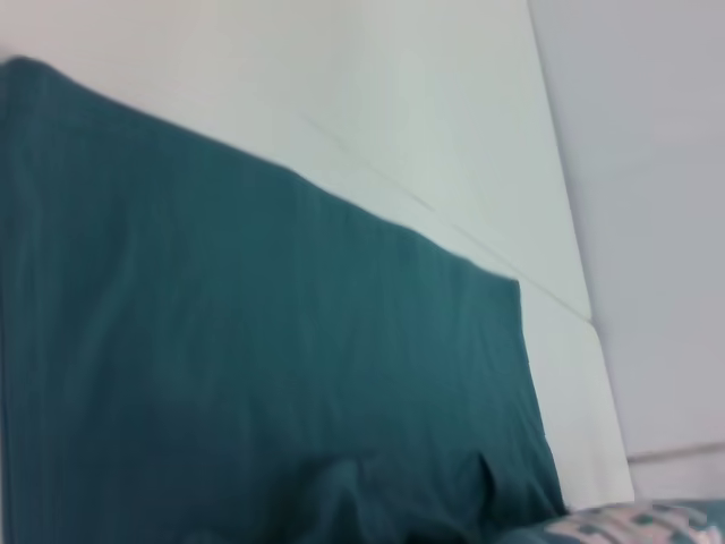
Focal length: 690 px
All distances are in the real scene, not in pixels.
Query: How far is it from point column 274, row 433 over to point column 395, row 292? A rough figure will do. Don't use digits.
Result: seven inches
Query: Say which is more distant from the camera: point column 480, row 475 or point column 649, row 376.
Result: point column 649, row 376
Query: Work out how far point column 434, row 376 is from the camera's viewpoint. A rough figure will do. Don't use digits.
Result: twenty inches
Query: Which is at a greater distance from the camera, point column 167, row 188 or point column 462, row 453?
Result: point column 462, row 453
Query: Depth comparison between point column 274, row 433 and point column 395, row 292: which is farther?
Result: point column 395, row 292
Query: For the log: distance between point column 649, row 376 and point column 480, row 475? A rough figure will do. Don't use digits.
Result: eighteen inches
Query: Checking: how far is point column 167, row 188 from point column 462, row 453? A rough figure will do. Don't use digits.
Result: twelve inches
